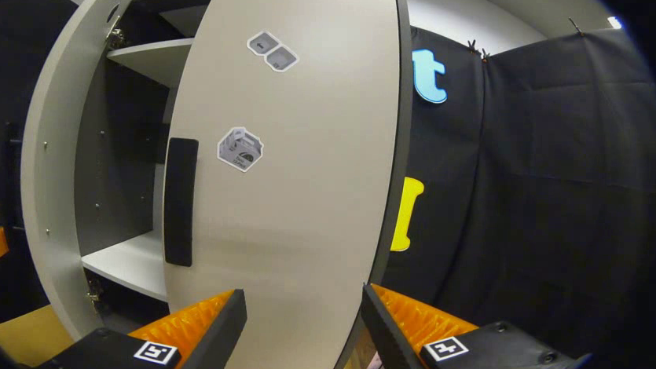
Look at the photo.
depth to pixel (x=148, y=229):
50.9 cm
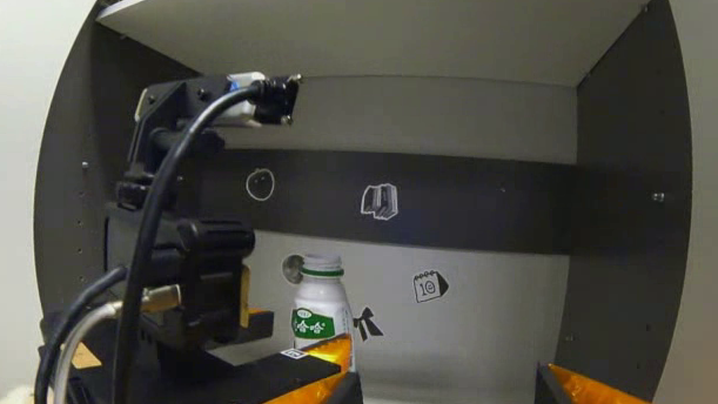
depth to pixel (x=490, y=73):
37.9 cm
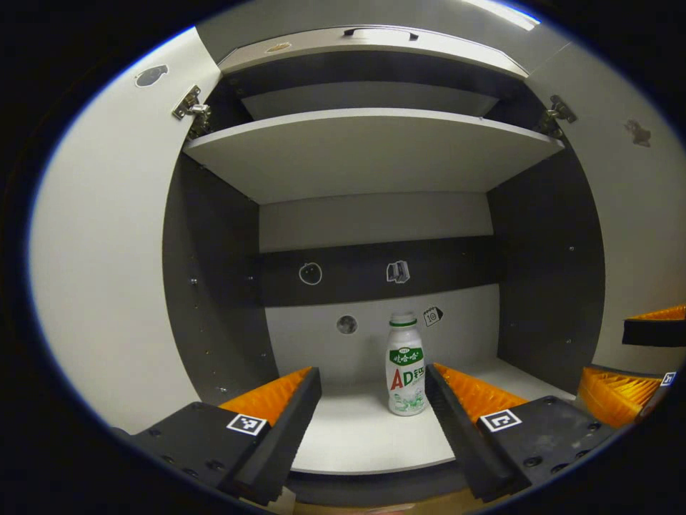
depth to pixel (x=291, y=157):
27.2 cm
